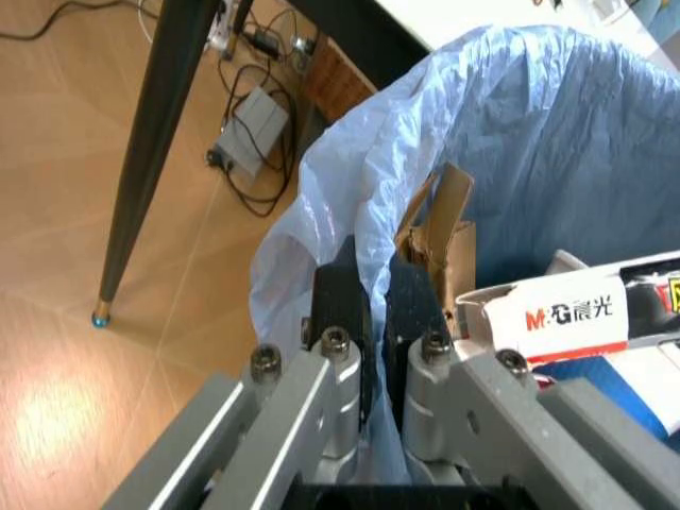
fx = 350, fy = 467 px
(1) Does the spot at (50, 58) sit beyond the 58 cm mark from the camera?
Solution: yes
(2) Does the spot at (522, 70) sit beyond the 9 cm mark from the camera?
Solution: yes
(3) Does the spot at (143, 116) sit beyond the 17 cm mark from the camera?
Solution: yes
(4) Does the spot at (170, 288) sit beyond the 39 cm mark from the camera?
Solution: yes
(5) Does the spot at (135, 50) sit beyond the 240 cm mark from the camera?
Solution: no
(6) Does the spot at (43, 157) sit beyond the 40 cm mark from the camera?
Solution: yes
